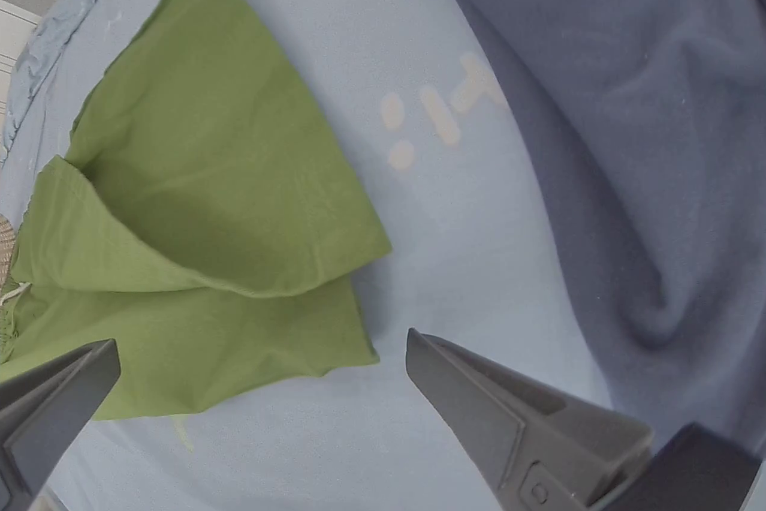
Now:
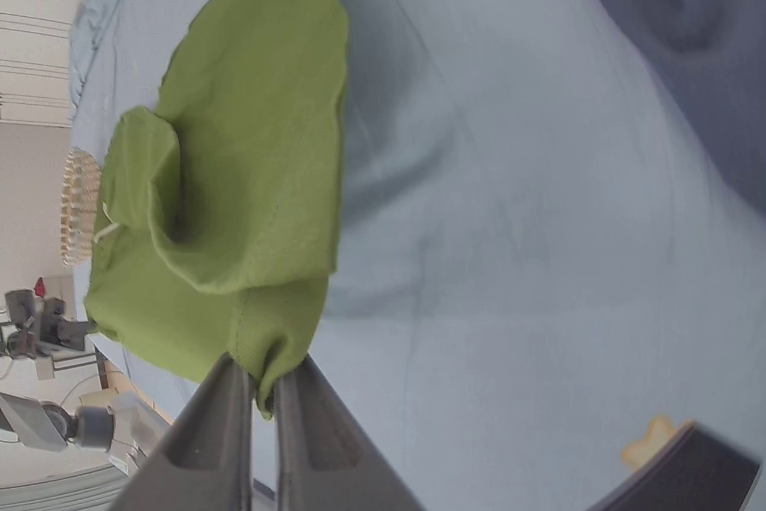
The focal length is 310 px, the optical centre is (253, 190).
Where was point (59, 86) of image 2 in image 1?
out of view
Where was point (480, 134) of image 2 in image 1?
[376, 385]
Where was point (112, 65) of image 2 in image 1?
[41, 125]
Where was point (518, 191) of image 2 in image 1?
[406, 450]
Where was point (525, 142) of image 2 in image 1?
[423, 406]
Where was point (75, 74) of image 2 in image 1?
[9, 118]
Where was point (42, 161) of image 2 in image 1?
out of view
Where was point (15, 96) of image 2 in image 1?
out of view
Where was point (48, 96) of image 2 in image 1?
out of view
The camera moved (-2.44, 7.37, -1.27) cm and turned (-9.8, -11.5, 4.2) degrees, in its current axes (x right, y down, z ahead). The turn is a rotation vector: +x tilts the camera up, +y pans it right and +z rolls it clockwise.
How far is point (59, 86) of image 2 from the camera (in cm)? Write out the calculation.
Same point in image 1: out of view, so can't triangulate
Estimated depth ~ 181.7 cm
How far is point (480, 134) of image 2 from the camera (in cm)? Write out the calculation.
Same point in image 1: (376, 385)
Lens distortion: too large to triangulate
Estimated depth ~ 11.0 cm
